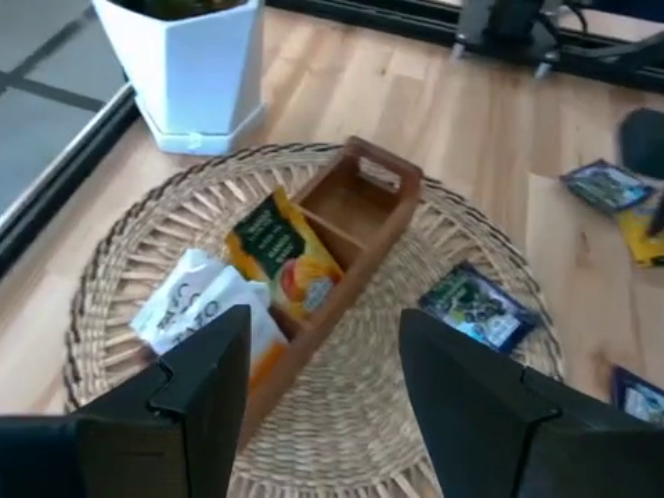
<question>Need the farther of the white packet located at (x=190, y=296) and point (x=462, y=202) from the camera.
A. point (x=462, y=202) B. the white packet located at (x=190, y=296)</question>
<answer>A</answer>
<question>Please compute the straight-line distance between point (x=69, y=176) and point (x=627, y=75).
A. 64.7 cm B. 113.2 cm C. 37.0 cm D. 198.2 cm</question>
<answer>A</answer>
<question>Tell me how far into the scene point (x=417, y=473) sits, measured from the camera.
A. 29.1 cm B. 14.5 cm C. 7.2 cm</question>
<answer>A</answer>
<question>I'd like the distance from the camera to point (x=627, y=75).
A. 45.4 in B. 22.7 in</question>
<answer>B</answer>
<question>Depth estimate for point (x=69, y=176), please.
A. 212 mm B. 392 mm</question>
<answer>B</answer>
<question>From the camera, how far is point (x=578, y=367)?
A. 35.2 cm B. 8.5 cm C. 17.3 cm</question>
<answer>A</answer>
